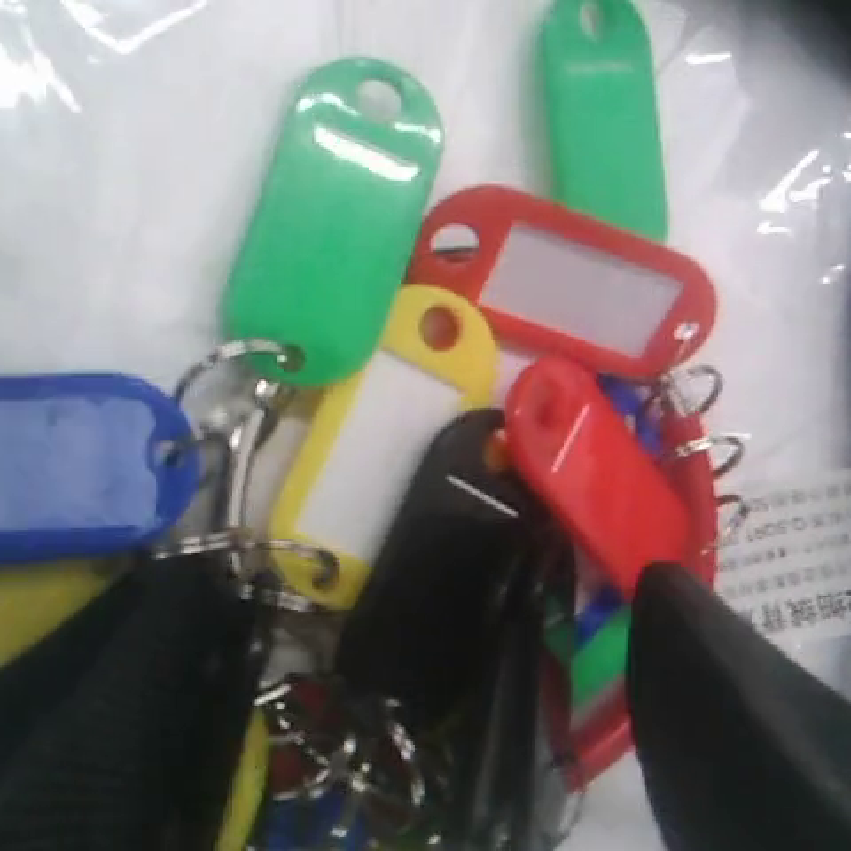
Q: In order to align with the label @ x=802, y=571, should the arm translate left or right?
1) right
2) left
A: 1
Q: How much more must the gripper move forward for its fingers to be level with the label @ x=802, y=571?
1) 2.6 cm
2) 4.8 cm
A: 1
